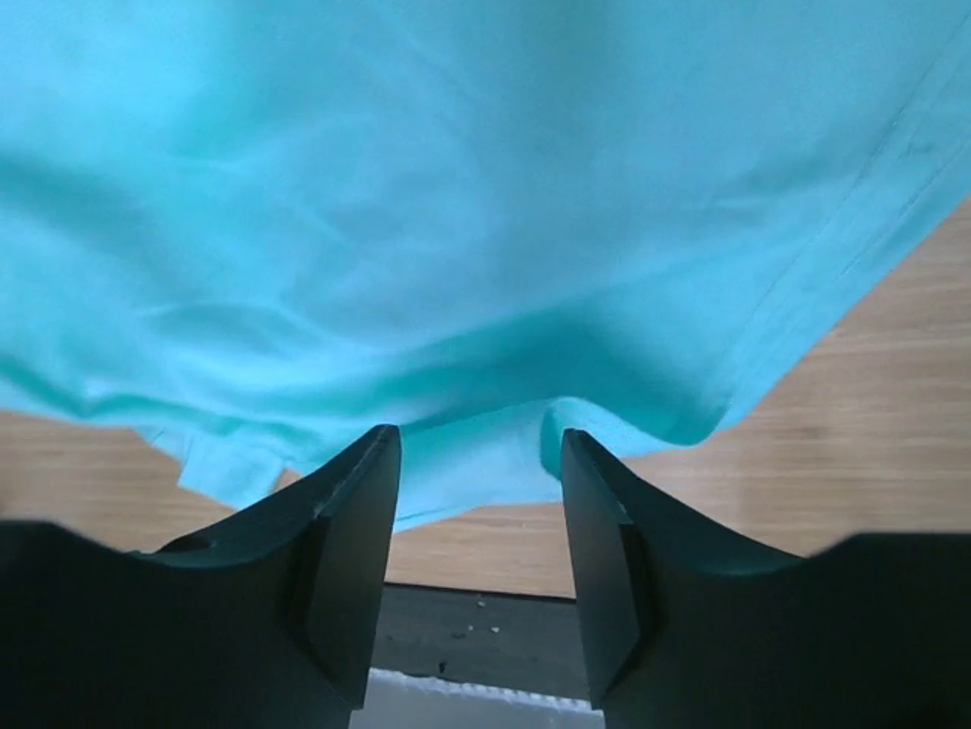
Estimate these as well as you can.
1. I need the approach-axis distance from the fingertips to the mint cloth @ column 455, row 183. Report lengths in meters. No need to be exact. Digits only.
0.10
